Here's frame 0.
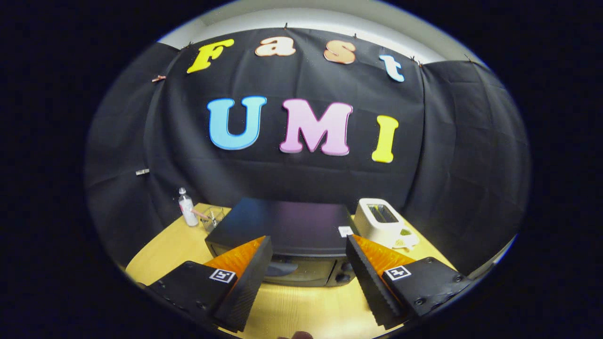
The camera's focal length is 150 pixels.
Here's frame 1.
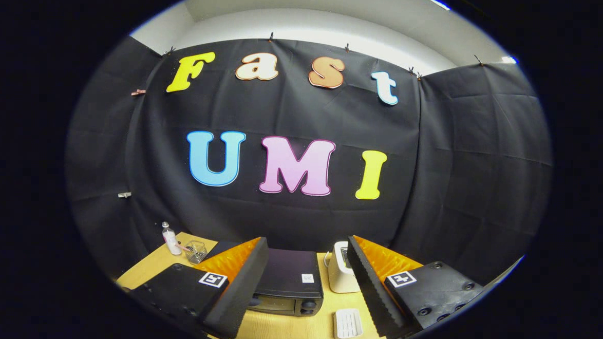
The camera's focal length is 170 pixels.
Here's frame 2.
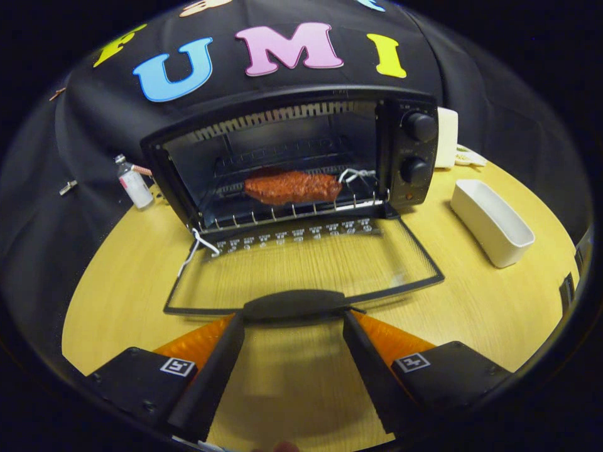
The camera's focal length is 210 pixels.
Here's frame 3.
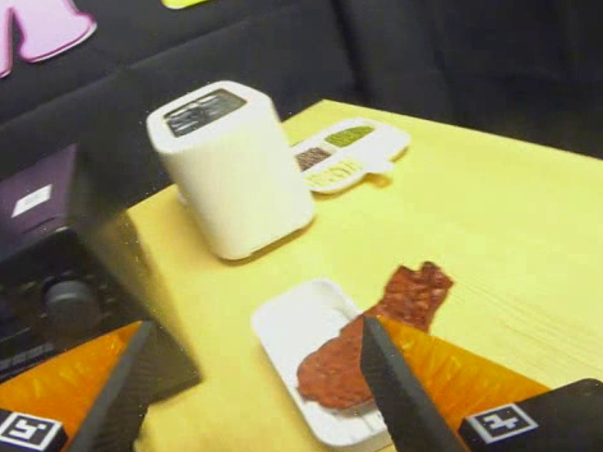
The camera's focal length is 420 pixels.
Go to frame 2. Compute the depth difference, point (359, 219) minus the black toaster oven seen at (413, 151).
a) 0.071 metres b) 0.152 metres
a) 0.071 metres
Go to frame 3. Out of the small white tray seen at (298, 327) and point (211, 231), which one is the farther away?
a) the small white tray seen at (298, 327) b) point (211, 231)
b) point (211, 231)
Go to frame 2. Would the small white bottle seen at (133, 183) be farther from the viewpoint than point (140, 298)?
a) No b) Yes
b) Yes
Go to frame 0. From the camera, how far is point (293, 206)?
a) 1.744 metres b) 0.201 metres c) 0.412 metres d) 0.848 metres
c) 0.412 metres
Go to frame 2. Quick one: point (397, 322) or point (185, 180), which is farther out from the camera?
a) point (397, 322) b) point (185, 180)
b) point (185, 180)
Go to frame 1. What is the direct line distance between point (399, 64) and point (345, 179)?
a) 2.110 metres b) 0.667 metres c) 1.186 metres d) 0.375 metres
c) 1.186 metres
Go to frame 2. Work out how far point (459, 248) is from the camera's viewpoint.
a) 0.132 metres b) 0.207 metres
b) 0.207 metres
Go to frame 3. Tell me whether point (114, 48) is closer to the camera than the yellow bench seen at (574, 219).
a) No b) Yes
a) No
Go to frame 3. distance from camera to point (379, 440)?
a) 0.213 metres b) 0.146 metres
a) 0.213 metres
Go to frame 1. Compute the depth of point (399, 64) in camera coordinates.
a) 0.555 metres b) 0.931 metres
b) 0.931 metres
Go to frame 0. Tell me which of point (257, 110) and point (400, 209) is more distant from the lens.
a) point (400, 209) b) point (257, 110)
a) point (400, 209)
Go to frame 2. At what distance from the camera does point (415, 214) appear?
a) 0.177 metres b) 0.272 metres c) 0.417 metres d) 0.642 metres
b) 0.272 metres
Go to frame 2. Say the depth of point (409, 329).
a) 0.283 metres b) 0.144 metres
b) 0.144 metres
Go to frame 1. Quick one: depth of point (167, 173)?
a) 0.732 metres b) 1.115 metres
a) 0.732 metres
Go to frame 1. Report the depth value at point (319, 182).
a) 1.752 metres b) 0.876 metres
b) 0.876 metres
